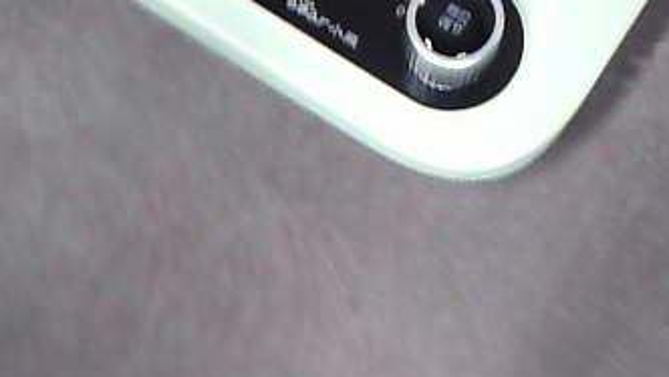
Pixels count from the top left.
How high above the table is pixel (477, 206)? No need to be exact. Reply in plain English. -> It's 0 cm up.
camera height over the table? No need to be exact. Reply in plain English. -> It's 36 cm up.
